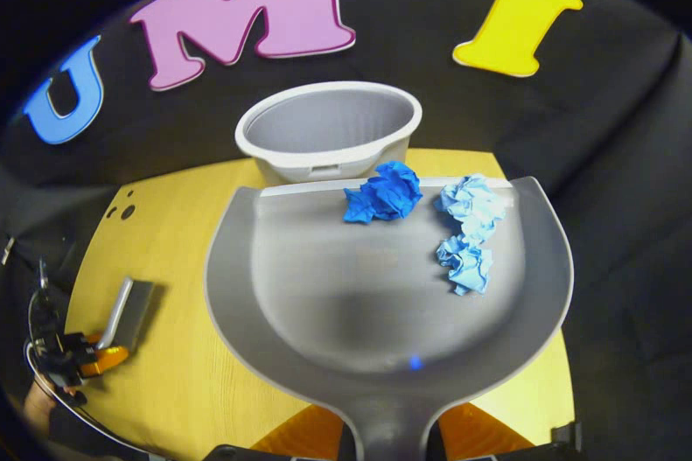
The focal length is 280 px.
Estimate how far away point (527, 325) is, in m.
0.130
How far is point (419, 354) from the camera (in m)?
0.148
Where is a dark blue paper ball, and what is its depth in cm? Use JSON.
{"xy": [384, 193], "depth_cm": 16.4}
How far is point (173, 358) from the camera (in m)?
0.238
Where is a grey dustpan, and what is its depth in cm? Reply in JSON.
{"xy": [366, 313], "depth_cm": 16.2}
